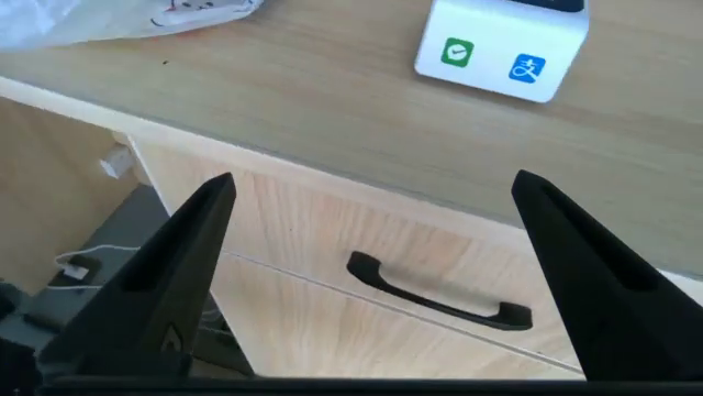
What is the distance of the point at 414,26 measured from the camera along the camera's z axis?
11.57 inches

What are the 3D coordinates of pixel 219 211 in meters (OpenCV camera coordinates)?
(-0.040, 0.004, 0.108)

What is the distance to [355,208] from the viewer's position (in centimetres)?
21.6

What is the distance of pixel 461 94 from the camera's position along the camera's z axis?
0.825 ft

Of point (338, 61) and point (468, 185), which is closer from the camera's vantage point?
point (468, 185)

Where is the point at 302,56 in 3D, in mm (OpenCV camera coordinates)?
(-36, -104, 262)

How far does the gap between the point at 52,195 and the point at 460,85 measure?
119.7cm

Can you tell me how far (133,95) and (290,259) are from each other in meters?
0.16

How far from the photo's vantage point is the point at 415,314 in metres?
0.31

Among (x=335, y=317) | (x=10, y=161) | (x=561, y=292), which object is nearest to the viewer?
(x=561, y=292)

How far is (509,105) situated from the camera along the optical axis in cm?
25.1

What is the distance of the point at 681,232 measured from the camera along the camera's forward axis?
207 millimetres

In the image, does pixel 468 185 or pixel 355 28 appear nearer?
pixel 468 185

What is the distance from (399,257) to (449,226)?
5.1cm

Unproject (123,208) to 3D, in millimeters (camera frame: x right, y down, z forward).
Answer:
(-771, 32, 1205)

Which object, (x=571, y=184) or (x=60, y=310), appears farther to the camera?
(x=60, y=310)

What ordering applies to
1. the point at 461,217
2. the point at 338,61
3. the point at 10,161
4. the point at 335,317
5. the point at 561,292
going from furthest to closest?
1. the point at 10,161
2. the point at 335,317
3. the point at 338,61
4. the point at 461,217
5. the point at 561,292

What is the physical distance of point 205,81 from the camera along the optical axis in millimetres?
241

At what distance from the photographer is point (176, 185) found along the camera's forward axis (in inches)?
10.05

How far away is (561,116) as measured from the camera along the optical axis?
251 millimetres

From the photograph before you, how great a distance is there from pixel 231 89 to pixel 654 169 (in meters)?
0.28

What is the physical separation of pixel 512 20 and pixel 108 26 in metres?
0.23

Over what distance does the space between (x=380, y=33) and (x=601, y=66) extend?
0.18 metres
